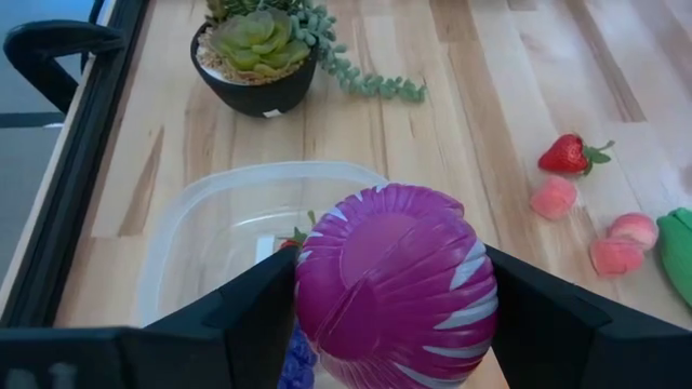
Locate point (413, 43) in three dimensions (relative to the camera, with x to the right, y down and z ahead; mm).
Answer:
(67, -161, 362)

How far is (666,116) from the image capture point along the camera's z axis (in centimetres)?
32.1

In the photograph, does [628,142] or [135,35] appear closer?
[628,142]

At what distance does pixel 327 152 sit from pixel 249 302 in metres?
0.24

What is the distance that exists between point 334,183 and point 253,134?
0.11 metres

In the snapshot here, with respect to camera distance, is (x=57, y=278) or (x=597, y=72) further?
(x=597, y=72)

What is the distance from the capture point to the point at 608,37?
0.37m

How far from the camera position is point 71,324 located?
0.24 metres

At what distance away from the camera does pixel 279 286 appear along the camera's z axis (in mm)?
85

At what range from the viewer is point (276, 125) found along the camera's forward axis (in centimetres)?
31.6

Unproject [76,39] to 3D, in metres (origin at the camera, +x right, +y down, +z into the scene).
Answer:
(-0.252, -0.147, 0.320)

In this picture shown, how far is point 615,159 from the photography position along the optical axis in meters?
0.30

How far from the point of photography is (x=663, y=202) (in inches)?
11.11

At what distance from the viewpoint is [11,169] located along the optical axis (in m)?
1.18

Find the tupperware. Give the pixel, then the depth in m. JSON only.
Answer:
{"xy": [205, 233], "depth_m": 0.267}

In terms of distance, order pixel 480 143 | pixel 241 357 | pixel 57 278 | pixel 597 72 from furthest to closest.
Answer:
pixel 597 72, pixel 480 143, pixel 57 278, pixel 241 357

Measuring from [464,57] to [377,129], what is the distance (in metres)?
0.13

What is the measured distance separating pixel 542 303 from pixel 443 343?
0.071 ft
